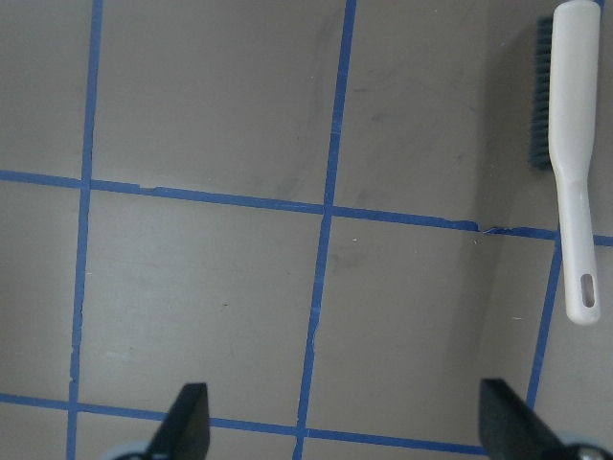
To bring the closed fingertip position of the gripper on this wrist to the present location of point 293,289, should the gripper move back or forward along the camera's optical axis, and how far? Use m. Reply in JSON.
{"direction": "forward", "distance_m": 0.300}

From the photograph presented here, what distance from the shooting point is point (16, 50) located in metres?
0.432

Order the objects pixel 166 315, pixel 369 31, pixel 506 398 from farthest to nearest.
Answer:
pixel 166 315 → pixel 369 31 → pixel 506 398

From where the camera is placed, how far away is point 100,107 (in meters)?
0.438

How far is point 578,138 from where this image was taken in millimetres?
385

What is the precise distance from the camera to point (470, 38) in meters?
0.428

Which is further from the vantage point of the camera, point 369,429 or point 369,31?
point 369,429

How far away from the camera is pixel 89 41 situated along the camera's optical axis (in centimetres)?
43.1

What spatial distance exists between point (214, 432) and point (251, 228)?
0.227 meters

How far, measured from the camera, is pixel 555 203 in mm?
447

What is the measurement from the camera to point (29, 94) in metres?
0.437

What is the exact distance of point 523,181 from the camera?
0.445m

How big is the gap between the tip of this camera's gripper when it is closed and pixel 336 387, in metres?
0.331

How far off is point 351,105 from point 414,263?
0.561ft

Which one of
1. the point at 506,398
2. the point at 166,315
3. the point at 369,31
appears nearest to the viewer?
the point at 506,398

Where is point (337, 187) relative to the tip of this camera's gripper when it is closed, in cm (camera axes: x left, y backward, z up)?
(-1.5, -28.7, 10.0)

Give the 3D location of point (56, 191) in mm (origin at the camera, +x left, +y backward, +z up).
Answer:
(259, -449, 36)

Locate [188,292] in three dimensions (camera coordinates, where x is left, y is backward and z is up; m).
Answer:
(0.129, -0.460, -0.068)

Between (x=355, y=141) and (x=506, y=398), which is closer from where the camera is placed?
(x=506, y=398)

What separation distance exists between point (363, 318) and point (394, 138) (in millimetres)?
187

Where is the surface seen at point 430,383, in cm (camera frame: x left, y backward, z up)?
(-12.6, -47.0, -16.6)

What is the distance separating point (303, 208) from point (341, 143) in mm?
76

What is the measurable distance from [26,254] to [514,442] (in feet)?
1.599

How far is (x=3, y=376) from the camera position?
473mm

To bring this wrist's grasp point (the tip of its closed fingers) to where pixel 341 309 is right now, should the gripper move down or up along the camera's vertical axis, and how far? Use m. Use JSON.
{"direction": "down", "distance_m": 0.025}

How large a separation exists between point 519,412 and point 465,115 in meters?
0.367

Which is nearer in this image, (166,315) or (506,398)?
(506,398)
